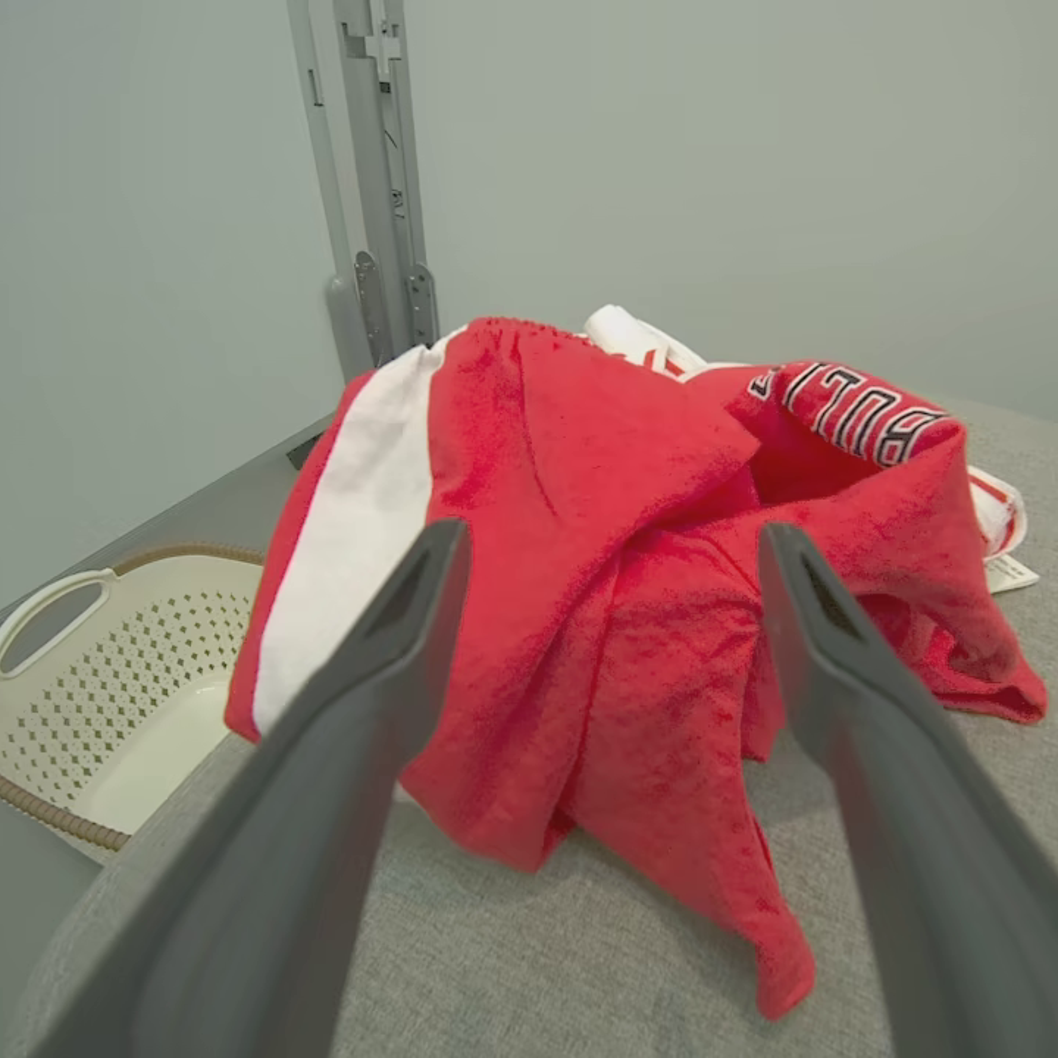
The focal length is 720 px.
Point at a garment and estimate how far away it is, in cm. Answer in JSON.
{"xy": [606, 589], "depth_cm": 15.7}
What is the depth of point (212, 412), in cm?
76.7
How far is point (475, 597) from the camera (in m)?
0.162
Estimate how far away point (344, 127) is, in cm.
78.4
